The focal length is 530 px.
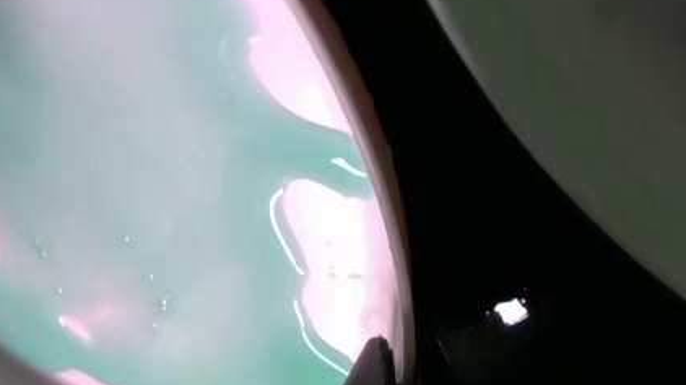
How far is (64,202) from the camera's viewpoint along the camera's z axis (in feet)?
0.395

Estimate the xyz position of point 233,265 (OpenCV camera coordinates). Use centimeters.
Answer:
(-2.1, 1.4, 10.7)

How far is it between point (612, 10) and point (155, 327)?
115 mm

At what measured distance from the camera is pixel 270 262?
0.334 feet

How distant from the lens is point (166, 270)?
11.6 centimetres

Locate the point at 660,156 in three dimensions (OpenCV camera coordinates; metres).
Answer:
(0.043, -0.005, 0.067)

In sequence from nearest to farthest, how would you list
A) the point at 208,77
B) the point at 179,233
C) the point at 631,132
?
1. the point at 631,132
2. the point at 208,77
3. the point at 179,233

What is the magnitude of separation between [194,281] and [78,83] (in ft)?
0.145

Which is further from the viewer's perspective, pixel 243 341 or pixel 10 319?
pixel 10 319

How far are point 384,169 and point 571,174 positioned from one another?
0.027 m

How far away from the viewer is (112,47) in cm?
9.3

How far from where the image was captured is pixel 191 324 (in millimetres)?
122

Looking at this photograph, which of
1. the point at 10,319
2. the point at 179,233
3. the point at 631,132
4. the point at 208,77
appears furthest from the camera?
the point at 10,319

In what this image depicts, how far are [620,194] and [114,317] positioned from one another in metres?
0.116

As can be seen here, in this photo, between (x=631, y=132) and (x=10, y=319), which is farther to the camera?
(x=10, y=319)

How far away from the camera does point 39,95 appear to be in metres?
0.107

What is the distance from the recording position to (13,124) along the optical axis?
115 millimetres

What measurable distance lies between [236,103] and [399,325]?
45 millimetres

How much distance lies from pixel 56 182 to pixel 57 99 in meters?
0.021

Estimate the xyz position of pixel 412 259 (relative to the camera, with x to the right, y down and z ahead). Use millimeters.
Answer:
(12, 11, 89)

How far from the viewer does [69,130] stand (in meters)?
0.109

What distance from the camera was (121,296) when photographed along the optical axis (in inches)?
5.01

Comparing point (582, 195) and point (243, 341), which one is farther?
point (243, 341)
